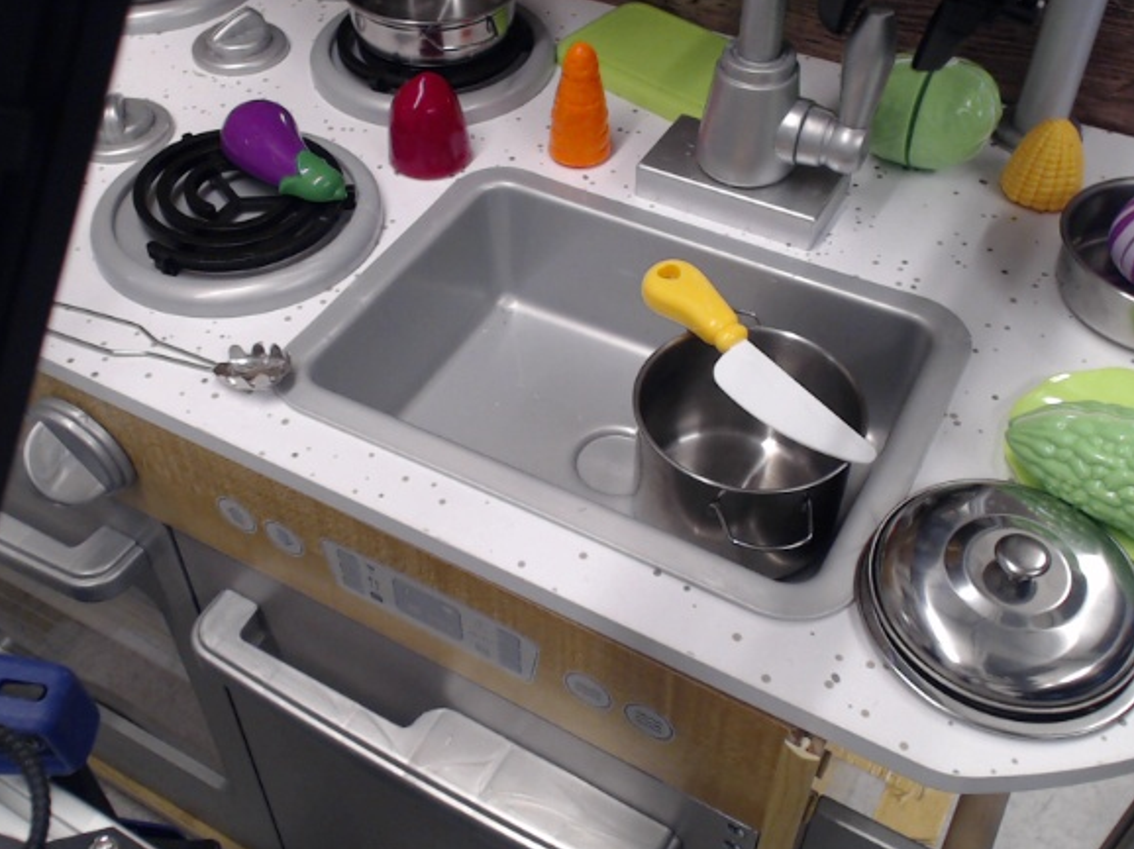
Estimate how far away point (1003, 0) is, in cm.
46.5
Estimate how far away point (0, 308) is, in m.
0.170
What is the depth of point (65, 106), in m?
0.163
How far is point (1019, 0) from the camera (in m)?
0.462
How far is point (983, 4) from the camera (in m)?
0.461
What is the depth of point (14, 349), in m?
0.175
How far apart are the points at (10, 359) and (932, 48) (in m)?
0.424
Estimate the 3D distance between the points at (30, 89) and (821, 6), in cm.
41.7
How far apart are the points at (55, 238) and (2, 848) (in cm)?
17.0
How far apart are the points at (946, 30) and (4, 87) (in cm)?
41.4
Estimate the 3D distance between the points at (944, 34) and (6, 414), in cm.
41.7
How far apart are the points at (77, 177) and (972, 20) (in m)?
0.396
